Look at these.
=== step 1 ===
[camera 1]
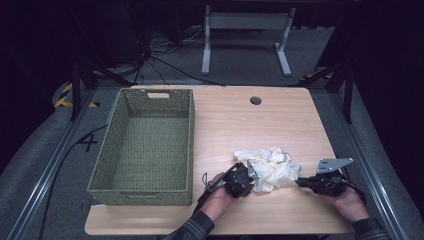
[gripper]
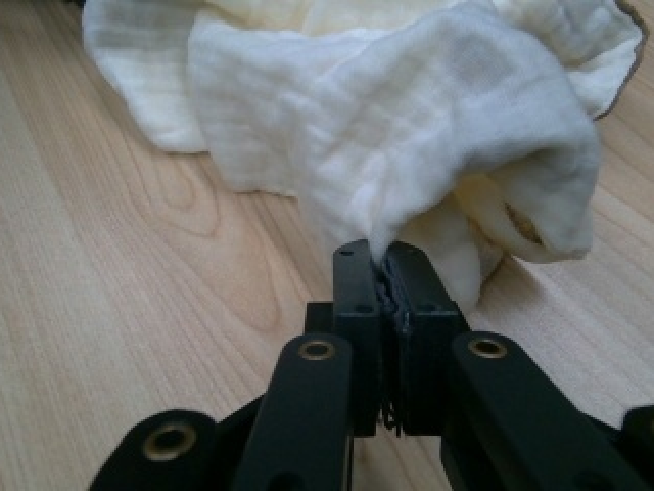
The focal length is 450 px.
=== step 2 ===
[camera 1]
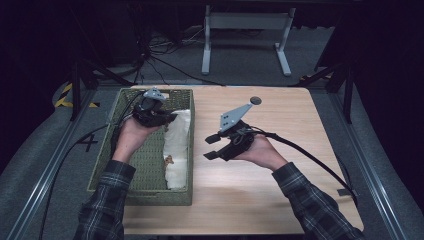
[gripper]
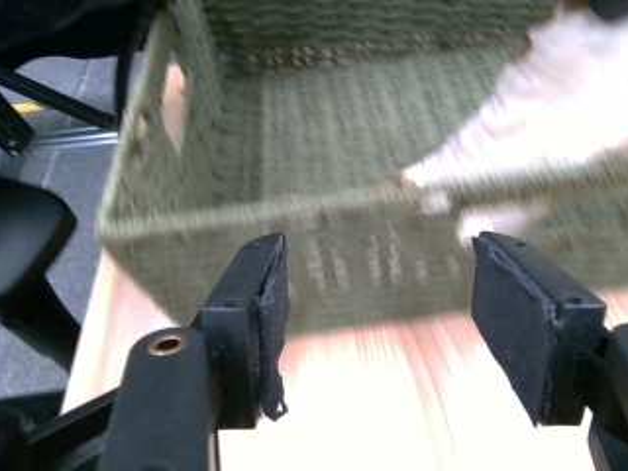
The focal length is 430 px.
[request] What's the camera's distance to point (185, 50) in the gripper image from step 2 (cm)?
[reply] 30
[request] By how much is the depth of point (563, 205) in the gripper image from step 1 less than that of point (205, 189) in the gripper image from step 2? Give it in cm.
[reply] 22
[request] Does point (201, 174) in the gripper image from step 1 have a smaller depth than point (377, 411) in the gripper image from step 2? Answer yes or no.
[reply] yes
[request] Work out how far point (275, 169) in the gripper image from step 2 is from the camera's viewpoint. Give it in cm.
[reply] 33
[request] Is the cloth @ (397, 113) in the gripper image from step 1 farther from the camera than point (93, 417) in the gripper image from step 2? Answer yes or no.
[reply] yes
